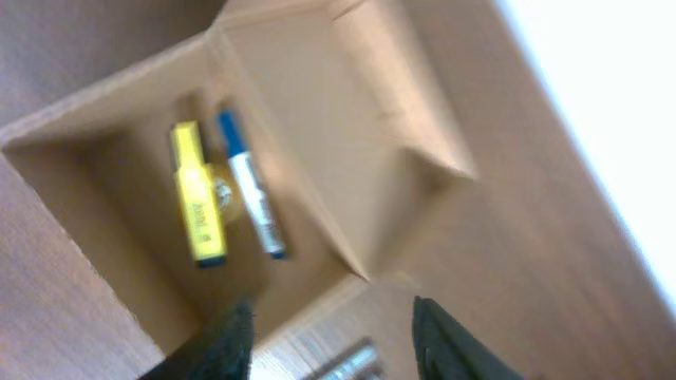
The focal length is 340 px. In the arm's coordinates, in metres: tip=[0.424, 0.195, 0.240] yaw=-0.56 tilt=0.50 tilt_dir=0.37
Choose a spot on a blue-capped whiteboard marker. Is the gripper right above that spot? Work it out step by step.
Blue-capped whiteboard marker: at (255, 196)
Spot straight below the gripper: (255, 216)
Offset right in the image: about 0.000 m
Offset up in the image: about 0.019 m
Image right, in the arm's axes = (cos(yaw), sin(yaw)) = (cos(-0.56), sin(-0.56)) = (0.847, -0.531)
Image up, in the arm's axes = (-sin(yaw), cos(yaw)) = (0.531, 0.847)
Move = offset right * image right + offset up * image up = 0.000 * (0.847, -0.531) + 0.019 * (0.531, 0.847) = (0.010, 0.016) m
New position = tip + move = (0.424, 0.195) + (0.010, 0.016) = (0.434, 0.211) m
Length of the move = sqrt(0.010^2 + 0.016^2) = 0.019 m
Lined up (within 0.02 m)? 0.019 < 0.02, so yes
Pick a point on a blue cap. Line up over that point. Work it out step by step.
Blue cap: at (226, 117)
Spot straight below the gripper: (255, 216)
Offset right in the image: about -0.027 m
Offset up in the image: about 0.092 m
Image right, in the arm's axes = (cos(yaw), sin(yaw)) = (cos(-0.56), sin(-0.56)) = (0.847, -0.531)
Image up, in the arm's axes = (-sin(yaw), cos(yaw)) = (0.531, 0.847)
Move = offset right * image right + offset up * image up = -0.027 * (0.847, -0.531) + 0.092 * (0.531, 0.847) = (0.026, 0.092) m
New position = tip + move = (0.424, 0.195) + (0.026, 0.092) = (0.450, 0.287) m
Length of the move = sqrt(0.026^2 + 0.092^2) = 0.096 m
Lined up to begin with (within 0.02 m)? 0.096 >= 0.02, so no
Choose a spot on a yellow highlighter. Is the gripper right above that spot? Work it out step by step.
Yellow highlighter: at (201, 214)
Spot straight below the gripper: (255, 216)
Offset right in the image: about -0.046 m
Offset up in the image: about 0.006 m
Image right, in the arm's axes = (cos(yaw), sin(yaw)) = (cos(-0.56), sin(-0.56)) = (0.847, -0.531)
Image up, in the arm's axes = (-sin(yaw), cos(yaw)) = (0.531, 0.847)
Move = offset right * image right + offset up * image up = -0.046 * (0.847, -0.531) + 0.006 * (0.531, 0.847) = (-0.036, 0.030) m
New position = tip + move = (0.424, 0.195) + (-0.036, 0.030) = (0.388, 0.225) m
Length of the move = sqrt((-0.036)^2 + 0.030^2) = 0.047 m
Lined up (within 0.02 m)? 0.047 >= 0.02, so no
